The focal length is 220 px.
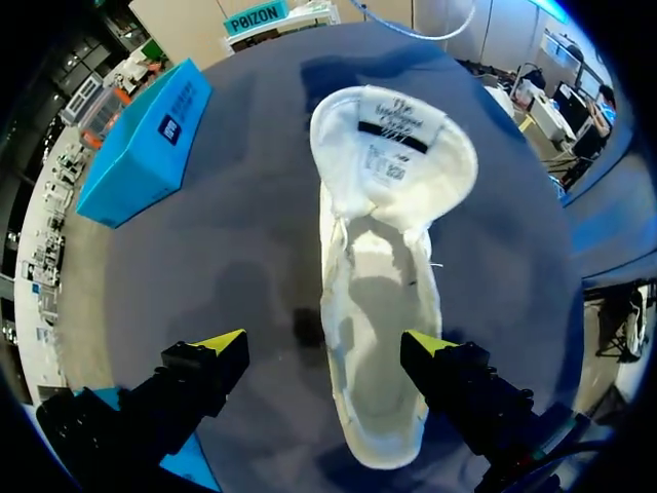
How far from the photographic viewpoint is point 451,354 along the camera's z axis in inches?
2.67

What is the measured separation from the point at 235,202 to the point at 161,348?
265mm

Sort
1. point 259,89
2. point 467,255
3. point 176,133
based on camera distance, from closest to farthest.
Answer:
point 467,255 → point 176,133 → point 259,89

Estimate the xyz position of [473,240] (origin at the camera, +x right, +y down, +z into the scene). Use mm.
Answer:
(170, -12, 210)

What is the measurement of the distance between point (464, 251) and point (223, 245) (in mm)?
299

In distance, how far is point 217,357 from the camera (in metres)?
0.067

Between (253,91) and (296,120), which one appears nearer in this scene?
(296,120)

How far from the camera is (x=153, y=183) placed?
0.276 m

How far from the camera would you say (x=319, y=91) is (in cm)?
32.0

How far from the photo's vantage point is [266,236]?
0.258 meters

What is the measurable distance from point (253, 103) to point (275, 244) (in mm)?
322

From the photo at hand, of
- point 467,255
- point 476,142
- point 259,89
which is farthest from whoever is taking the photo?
point 259,89

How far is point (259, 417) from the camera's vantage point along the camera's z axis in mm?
200

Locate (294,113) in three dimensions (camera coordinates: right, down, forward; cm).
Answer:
(-5.5, -23.5, 31.3)

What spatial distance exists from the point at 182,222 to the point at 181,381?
323mm

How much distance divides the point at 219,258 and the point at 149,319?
19.3 cm

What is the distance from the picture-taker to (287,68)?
373 millimetres

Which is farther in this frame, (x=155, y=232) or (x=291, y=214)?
(x=155, y=232)

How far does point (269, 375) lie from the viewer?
213mm

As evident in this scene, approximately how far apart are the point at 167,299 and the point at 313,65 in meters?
0.552

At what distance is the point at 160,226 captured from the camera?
12.12 inches

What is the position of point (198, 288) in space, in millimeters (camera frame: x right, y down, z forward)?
(-176, 50, 259)

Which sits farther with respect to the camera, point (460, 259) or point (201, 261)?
point (201, 261)
